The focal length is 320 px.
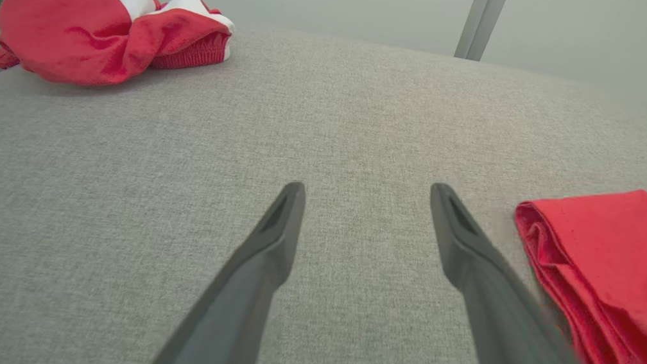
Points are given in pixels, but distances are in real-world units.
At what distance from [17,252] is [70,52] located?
15.1 centimetres

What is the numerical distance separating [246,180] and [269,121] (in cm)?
6.1

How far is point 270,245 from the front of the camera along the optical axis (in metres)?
0.082

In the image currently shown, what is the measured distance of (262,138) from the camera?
8.89 inches

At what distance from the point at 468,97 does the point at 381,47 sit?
13.9 cm

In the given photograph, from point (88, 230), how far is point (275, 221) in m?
0.134

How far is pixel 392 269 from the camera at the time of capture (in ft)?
0.550

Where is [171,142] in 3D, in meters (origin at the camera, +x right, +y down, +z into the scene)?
(-0.099, -0.026, 0.217)

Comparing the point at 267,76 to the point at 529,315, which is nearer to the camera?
the point at 529,315

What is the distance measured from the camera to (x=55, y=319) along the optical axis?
0.143 m

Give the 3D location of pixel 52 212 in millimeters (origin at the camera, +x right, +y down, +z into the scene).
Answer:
(-142, 16, 176)

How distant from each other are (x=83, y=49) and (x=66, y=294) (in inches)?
7.17

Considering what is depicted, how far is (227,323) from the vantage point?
66 millimetres

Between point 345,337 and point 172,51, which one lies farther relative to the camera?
point 172,51

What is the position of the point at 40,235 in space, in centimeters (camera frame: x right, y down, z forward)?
(-14.1, 2.7, 16.7)

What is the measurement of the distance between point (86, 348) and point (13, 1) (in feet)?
0.861

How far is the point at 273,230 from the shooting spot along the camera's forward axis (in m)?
0.086

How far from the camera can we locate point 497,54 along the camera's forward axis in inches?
27.06

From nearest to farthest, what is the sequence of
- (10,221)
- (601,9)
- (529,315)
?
(529,315), (10,221), (601,9)

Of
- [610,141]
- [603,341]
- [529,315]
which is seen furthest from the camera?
[610,141]

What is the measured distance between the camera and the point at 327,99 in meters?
0.268

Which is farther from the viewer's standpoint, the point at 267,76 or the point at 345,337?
the point at 267,76

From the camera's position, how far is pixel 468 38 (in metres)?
0.664
